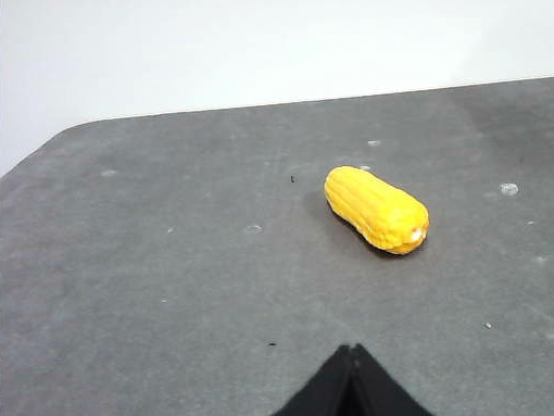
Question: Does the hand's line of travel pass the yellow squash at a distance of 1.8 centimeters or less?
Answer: Nope

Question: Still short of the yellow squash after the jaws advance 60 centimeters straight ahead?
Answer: Nope

